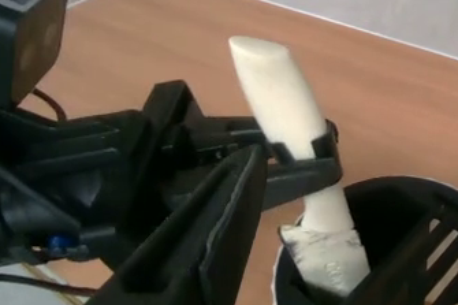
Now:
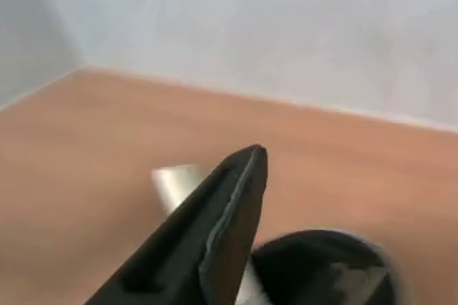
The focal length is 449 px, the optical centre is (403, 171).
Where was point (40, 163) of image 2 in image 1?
[111, 63]
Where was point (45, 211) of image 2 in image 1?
[113, 112]
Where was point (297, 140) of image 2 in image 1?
[370, 73]
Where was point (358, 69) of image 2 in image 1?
[449, 1]
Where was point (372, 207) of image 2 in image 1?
[445, 156]
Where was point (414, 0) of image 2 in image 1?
out of view
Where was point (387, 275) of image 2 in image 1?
out of view
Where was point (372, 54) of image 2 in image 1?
out of view
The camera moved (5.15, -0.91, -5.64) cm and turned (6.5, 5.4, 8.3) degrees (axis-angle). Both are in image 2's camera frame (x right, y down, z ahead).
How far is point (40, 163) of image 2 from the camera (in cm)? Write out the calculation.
In image 1: (111, 63)
Lens distortion: small
Without the rotation = (111, 63) rotated by (-6.5, -5.4, -8.3) degrees = (42, 158)
Disparity in y = 158 - 163 = -5 px, too small to triangulate
Depth by eye ≈ 87.1 cm
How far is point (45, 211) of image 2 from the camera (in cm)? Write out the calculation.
In image 1: (113, 112)
Lens distortion: small
Without the rotation = (113, 112) rotated by (-6.5, -5.4, -8.3) degrees = (48, 209)
Disparity in x = 48 - 45 = 3 px, too small to triangulate
Depth by eye ≈ 75.6 cm
